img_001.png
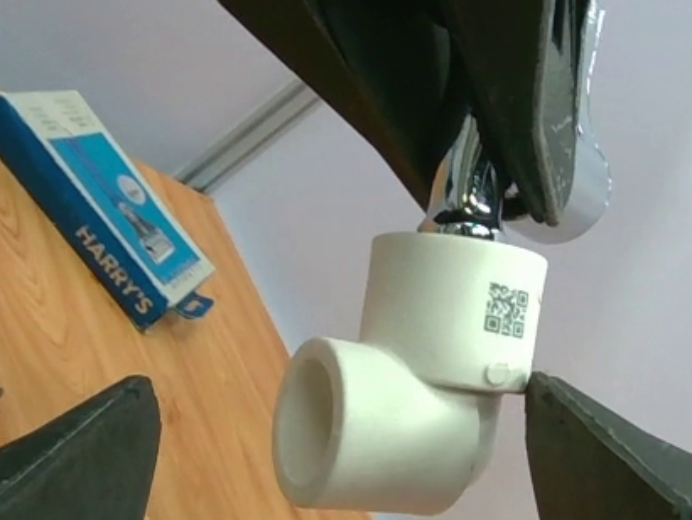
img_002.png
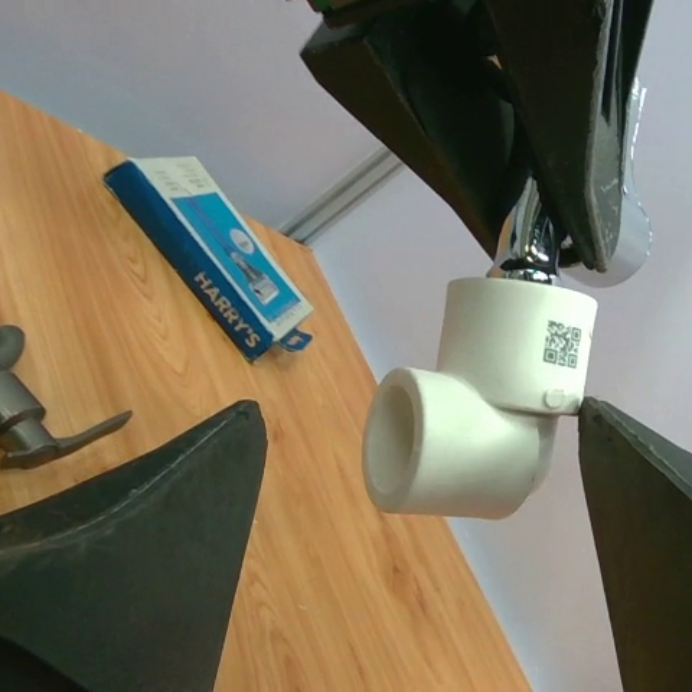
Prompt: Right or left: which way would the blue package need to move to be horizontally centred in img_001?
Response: Right.

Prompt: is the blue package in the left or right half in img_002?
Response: Left.

